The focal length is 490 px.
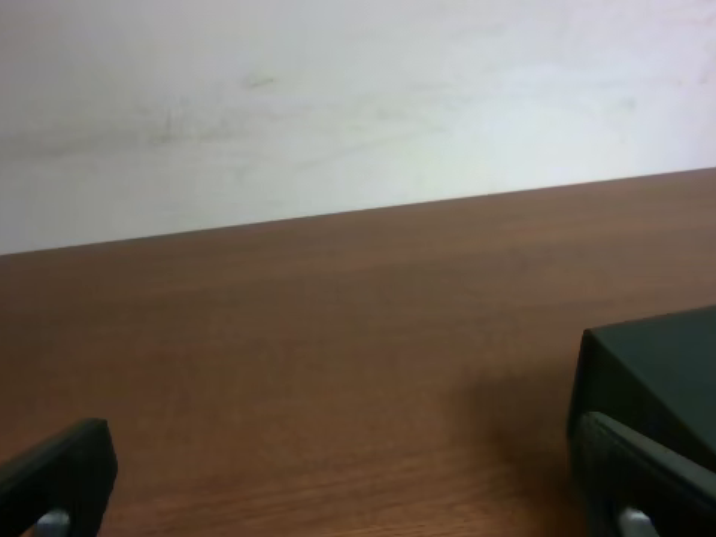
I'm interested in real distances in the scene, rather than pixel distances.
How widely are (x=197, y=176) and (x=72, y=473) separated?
0.56 metres

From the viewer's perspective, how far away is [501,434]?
307 mm

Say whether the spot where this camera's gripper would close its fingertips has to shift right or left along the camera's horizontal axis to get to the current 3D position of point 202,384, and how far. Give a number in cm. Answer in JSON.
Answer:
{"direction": "left", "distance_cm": 11.7}

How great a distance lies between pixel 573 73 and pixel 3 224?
726 mm

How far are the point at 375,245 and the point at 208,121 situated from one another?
246mm

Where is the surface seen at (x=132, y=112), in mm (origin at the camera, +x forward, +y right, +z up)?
(551, -261, 180)

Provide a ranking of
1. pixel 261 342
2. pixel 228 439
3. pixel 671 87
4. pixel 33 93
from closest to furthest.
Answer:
1. pixel 228 439
2. pixel 261 342
3. pixel 33 93
4. pixel 671 87

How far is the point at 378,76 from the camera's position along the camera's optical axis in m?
0.56

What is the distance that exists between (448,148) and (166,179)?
13.88 inches

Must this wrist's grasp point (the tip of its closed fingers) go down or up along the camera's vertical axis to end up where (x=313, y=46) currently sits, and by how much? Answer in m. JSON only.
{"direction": "up", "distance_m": 0.282}

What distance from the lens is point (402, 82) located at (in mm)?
568

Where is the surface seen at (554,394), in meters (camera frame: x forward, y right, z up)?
(0.332, 0.134, -0.086)

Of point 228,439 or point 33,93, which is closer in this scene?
point 228,439

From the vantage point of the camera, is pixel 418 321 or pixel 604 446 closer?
pixel 604 446

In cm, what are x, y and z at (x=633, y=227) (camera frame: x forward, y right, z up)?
(53.5, 30.1, 4.5)

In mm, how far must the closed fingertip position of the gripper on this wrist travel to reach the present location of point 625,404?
196

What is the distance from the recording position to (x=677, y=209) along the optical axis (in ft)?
1.86

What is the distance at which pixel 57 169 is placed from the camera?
571 mm

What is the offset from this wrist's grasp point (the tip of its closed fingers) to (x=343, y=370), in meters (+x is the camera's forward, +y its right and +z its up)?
(0.275, -0.008, -0.044)

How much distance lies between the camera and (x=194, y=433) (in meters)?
0.33

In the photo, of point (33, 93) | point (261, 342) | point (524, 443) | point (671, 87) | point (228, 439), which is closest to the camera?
point (524, 443)

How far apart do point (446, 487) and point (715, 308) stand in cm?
17.8

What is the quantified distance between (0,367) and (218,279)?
0.20 meters

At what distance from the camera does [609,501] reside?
8.4 centimetres

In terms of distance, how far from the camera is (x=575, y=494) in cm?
26.7

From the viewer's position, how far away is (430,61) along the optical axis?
0.56m

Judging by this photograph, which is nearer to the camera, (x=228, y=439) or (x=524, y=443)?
(x=524, y=443)
